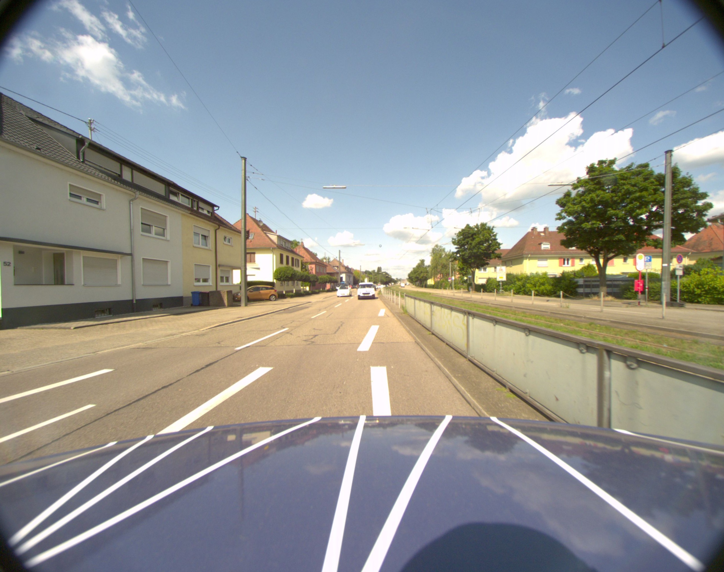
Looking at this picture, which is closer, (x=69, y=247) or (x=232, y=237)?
(x=69, y=247)

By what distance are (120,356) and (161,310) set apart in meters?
11.1

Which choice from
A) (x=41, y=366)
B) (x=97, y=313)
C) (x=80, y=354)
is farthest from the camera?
(x=97, y=313)

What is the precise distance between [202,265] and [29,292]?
33.4ft

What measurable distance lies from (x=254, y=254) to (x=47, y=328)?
83.8ft

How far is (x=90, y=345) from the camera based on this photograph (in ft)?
25.3

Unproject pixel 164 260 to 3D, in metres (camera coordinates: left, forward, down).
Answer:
(12.50, 16.02, -1.79)

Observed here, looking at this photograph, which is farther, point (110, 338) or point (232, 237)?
point (232, 237)

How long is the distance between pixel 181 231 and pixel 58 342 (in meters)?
11.4

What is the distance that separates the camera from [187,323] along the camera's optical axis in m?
11.7

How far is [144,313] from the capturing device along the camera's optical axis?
1455 cm

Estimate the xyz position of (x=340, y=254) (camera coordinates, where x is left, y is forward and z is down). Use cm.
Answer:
(630, 6872, -924)

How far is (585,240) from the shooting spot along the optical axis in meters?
21.3

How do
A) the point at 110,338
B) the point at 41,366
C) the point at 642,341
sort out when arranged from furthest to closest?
the point at 110,338 → the point at 642,341 → the point at 41,366

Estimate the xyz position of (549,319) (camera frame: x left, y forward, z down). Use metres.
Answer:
(-9.17, 12.53, 1.50)

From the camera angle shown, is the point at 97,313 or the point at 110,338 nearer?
the point at 110,338

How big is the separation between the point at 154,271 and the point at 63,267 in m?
4.03

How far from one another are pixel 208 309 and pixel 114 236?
20.2ft

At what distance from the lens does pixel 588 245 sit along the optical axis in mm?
21278

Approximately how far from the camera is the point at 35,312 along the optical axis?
32.2 feet

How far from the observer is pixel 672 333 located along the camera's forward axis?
8085 mm

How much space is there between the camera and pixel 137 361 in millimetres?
6159

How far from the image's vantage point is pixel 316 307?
62.9 feet
